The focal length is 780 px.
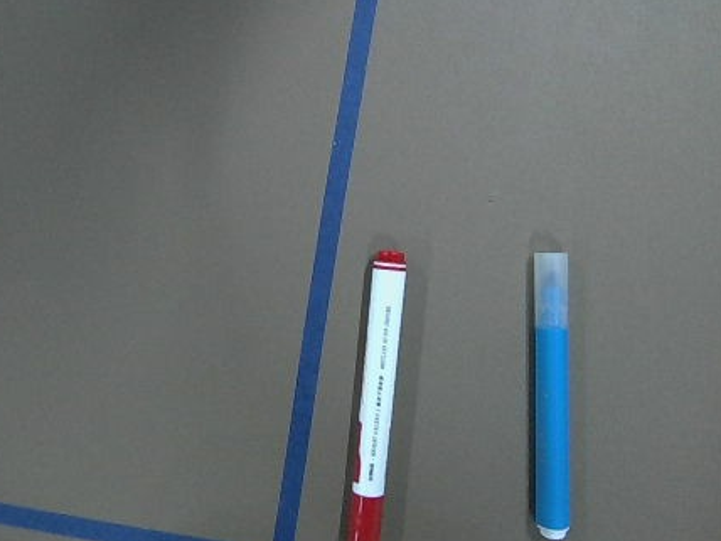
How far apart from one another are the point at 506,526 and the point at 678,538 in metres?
0.08

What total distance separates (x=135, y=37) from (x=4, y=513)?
0.23 meters

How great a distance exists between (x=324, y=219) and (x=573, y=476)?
171 mm

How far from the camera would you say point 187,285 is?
36.7cm

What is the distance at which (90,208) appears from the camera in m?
0.36

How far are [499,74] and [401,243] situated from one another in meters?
0.09

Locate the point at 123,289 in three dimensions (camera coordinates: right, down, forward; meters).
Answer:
(-0.112, 0.009, 0.366)

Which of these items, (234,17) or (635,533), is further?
(635,533)

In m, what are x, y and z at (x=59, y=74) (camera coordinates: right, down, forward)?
(-0.142, -0.093, 0.358)

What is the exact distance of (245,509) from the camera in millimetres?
375

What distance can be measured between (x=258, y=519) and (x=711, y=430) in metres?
0.22

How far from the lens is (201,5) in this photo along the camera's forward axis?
360 mm

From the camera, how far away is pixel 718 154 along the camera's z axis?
0.38 metres

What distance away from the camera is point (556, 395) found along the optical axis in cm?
36.8

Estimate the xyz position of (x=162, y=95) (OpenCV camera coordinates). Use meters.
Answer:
(-0.094, -0.083, 0.361)

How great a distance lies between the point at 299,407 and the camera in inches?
14.70

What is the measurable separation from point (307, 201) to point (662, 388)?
0.19 meters

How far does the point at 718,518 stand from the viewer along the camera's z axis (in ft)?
1.27

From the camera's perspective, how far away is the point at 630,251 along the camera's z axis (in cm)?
37.7

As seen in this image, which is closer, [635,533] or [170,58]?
[170,58]
